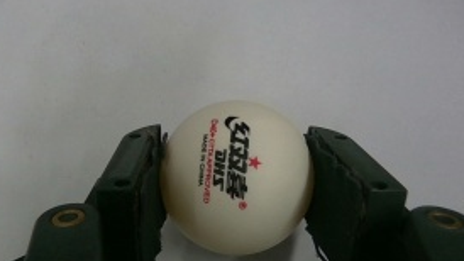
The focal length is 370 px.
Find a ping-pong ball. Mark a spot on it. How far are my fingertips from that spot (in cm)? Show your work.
Where the fingertips would meet: at (233, 165), depth ≈ 11.2 cm
Ping-pong ball: at (236, 172), depth ≈ 6.9 cm
Forward = object depth - fingertip depth = 6.9 - 11.2 = -4.3 cm
Right of the fingertips ≈ -0.4 cm
Down from the fingertips ≈ -0.1 cm
Straight-line distance = √(forward² + right² + down²) = √((-4.3)² + (-0.4)² + (-0.1)²) = 4.3 cm
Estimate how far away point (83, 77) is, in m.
0.130
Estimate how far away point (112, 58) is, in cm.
13.3
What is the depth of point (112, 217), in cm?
6.9
